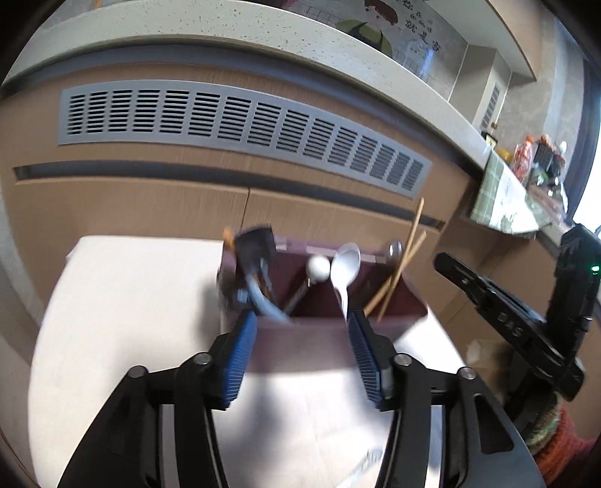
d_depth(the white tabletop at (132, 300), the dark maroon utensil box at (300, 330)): 56 mm.
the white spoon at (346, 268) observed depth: 216 mm.
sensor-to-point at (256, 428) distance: 160 mm.
